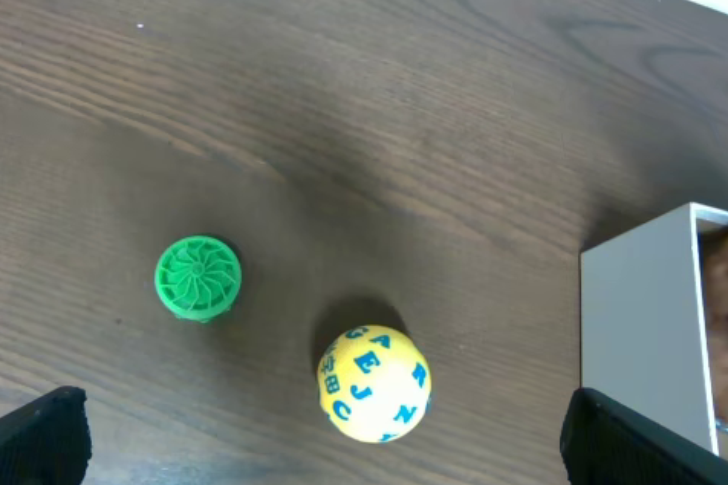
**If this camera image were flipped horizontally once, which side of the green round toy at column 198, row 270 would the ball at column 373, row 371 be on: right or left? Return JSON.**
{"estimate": "left"}

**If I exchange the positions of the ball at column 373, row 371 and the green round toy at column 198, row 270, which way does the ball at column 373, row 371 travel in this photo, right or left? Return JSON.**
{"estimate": "left"}

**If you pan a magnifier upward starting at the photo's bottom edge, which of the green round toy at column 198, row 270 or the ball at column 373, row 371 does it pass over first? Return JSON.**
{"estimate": "the ball"}

